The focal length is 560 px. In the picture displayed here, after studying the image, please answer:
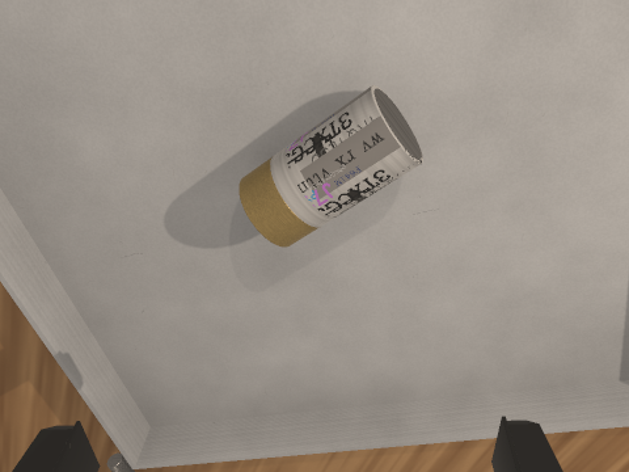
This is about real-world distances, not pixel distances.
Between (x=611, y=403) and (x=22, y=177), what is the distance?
234 millimetres

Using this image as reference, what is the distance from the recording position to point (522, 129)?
6.58 inches

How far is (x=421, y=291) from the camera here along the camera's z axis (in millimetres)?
207

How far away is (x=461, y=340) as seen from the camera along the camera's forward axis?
219mm

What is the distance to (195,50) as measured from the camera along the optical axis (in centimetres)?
16.4

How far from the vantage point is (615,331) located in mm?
209

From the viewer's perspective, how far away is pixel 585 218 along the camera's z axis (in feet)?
0.598

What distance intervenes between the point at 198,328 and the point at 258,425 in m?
0.058

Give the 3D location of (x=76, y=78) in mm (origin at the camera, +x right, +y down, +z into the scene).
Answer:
(-71, -47, 173)

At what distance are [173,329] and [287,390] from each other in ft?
0.183

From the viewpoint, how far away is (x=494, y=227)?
0.616 ft

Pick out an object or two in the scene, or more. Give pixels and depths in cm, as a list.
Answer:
- tray [416, 293]: 20.7 cm
- battery [330, 168]: 15.3 cm

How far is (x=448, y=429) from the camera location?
0.740ft

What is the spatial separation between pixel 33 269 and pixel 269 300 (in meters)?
0.085

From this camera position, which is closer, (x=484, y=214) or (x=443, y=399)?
(x=484, y=214)

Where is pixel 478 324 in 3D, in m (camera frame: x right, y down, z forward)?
(0.064, 0.034, 0.213)
